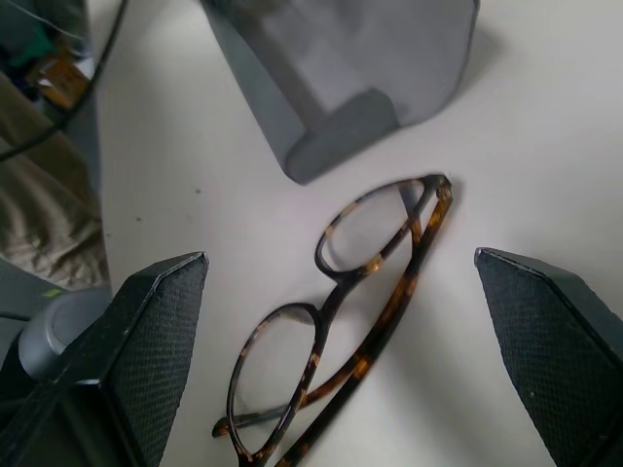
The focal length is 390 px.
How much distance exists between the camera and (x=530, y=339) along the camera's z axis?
0.259 ft

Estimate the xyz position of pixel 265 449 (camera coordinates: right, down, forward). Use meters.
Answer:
(-0.013, 0.068, 0.120)

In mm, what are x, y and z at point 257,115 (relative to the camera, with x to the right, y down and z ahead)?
(-24, -58, 188)

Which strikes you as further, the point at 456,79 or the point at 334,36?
the point at 334,36

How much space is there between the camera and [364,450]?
0.400ft

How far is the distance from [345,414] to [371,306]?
0.128 feet

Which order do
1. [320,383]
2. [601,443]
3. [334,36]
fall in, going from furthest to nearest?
[334,36], [320,383], [601,443]

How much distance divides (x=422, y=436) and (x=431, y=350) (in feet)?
0.088

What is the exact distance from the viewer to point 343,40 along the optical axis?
232mm

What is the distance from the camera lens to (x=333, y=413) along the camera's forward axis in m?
0.124

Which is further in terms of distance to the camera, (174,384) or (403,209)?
(403,209)

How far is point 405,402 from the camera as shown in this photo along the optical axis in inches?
4.90

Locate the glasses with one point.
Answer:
(341, 321)

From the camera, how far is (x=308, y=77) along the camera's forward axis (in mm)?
226

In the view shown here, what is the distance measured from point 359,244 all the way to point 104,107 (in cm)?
23.1

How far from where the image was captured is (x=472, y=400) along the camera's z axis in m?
0.117

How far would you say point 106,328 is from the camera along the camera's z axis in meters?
0.063

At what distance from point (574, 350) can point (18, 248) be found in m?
1.046
